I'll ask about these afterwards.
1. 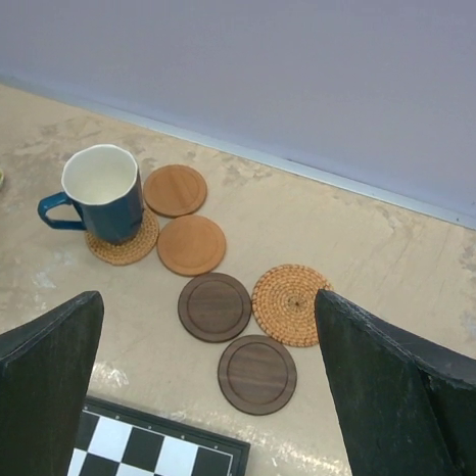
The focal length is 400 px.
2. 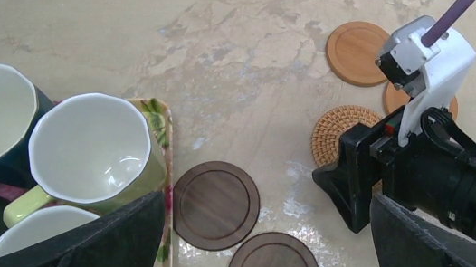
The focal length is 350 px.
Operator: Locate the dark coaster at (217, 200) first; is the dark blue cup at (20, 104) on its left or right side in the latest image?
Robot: Left.
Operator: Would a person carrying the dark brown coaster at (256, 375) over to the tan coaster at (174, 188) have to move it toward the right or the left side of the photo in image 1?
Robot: Left.
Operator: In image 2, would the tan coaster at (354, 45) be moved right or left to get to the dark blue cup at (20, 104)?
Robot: Left.
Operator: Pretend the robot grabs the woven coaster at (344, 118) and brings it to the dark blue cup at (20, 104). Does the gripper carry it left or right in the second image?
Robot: Left.
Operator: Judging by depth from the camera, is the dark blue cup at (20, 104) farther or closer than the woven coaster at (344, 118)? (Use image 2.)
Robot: Closer.
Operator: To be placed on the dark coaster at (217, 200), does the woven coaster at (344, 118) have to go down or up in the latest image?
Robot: Down.
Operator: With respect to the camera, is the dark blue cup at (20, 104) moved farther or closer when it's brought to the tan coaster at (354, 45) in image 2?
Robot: Farther.
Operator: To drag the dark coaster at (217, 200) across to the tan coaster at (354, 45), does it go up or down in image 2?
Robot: Up.
